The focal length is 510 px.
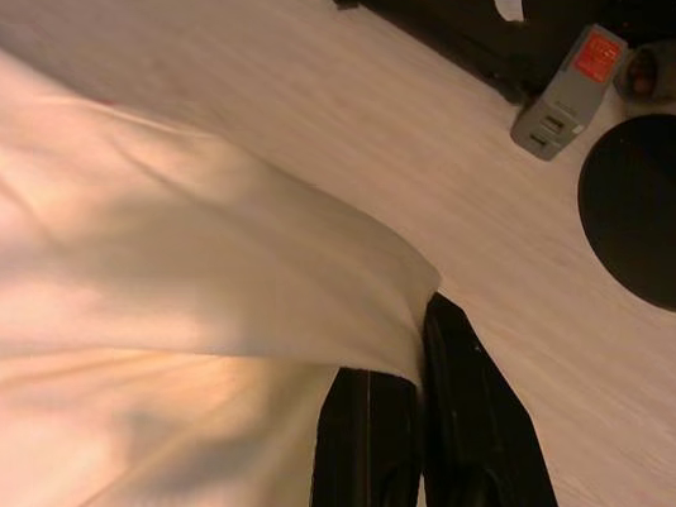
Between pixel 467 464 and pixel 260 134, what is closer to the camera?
pixel 467 464

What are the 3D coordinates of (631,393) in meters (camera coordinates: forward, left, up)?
(0.729, -0.420, -0.201)

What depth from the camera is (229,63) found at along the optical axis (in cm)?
81.8

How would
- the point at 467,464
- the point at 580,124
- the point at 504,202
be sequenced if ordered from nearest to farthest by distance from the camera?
the point at 467,464
the point at 580,124
the point at 504,202

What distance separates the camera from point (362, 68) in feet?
2.707

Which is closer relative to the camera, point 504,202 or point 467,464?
point 467,464

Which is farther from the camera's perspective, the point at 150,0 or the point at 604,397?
the point at 150,0

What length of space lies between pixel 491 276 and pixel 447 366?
0.707 meters

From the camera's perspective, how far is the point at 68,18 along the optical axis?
83.5 cm

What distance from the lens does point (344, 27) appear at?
843 mm

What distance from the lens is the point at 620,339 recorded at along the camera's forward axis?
74.9 cm

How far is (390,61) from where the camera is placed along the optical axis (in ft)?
2.732

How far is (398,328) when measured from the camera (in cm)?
9.5

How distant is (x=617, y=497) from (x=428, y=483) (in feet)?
2.549

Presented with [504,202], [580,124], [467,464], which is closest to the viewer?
[467,464]

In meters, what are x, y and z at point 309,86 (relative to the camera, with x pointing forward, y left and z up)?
(0.811, 0.045, 0.264)

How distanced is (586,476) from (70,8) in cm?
104.8

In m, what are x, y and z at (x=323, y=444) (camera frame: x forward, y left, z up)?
(0.068, 0.002, -0.025)

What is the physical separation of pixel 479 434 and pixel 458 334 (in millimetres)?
18

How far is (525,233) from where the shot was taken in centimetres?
77.4

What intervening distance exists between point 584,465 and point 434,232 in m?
0.380

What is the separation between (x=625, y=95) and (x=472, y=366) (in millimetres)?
900

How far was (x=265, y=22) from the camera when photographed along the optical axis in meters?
0.838
